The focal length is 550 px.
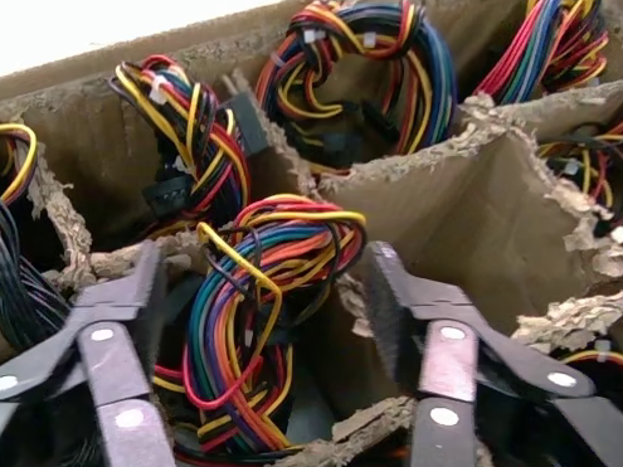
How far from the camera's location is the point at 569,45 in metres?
0.27

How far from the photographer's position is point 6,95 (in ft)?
0.64

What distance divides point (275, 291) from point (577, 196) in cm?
12.7

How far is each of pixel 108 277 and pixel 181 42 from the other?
0.10 metres

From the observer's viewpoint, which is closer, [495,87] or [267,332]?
[267,332]

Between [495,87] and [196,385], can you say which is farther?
[495,87]

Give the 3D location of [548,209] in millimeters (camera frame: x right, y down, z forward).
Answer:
(92, -9, 233)

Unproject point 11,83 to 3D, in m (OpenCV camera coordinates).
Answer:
(-0.112, -0.057, 0.193)

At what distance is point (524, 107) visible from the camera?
0.828 feet

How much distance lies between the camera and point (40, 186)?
0.18 metres

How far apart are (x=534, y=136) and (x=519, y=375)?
18.1cm

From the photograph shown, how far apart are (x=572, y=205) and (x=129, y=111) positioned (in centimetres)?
17.9

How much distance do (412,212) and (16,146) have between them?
16.4cm

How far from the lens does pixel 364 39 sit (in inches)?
9.00

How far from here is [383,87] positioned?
0.28 meters

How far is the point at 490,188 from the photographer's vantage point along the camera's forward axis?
0.25m

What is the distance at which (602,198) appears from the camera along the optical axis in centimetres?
27.2

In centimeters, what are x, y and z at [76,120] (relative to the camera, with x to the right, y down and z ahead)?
(-9.5, -4.6, 21.1)

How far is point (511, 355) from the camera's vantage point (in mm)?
112

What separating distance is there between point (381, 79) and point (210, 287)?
0.15m

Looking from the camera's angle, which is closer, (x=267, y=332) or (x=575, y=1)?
(x=267, y=332)
